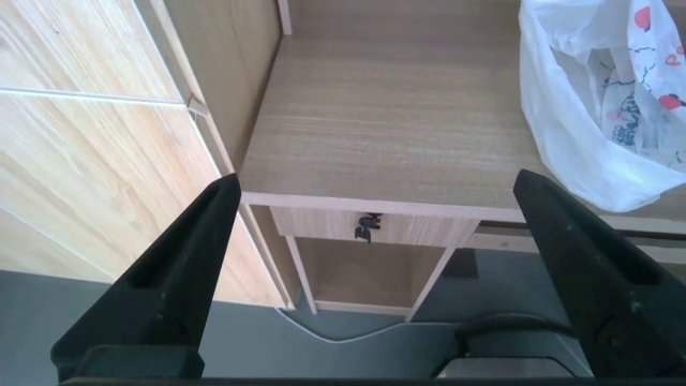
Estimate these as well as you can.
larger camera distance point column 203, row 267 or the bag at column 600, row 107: the bag at column 600, row 107
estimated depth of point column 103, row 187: 514 mm
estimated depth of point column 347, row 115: 501 mm
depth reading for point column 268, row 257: 711 mm
